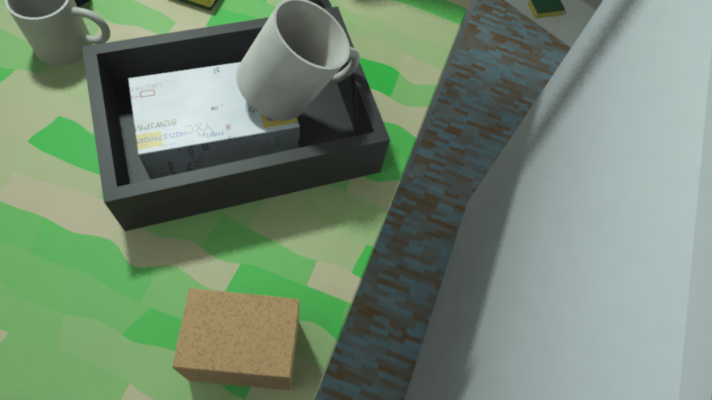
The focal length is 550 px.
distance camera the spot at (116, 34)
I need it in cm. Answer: around 71.8 centimetres
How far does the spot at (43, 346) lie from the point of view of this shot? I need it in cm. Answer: around 54.3 centimetres
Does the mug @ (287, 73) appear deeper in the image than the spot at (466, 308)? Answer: no
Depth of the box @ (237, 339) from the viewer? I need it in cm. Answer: around 48.2 centimetres
